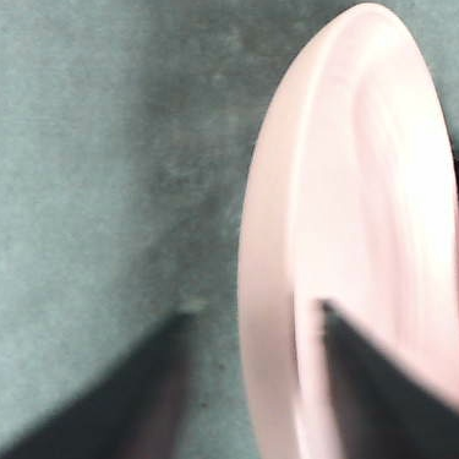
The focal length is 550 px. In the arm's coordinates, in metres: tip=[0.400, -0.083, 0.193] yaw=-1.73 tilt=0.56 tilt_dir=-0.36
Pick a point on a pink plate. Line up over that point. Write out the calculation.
Pink plate: pixel (353, 214)
Going straight down, the gripper lands at: (259, 316)
Gap right in the image ≈ 0.046 m
Gap up in the image ≈ 0.035 m
Image right, in the arm's axes = (cos(yaw), sin(yaw)) = (cos(-1.73), sin(-1.73)) = (-0.159, -0.987)
Image up, in the arm's axes = (-sin(yaw), cos(yaw)) = (0.987, -0.159)
Move = gap right × image right + gap up × image up = 0.046 × (-0.159, -0.987) + 0.035 × (0.987, -0.159) = (0.027, -0.051) m
Target = tip + move = (0.400, -0.083) + (0.027, -0.051) = (0.427, -0.134) m
Length of the move = √(0.027² + (-0.051)²) = 0.058 m
Already lined up (within 0.02 m)? 0.058 ≥ 0.02, so no
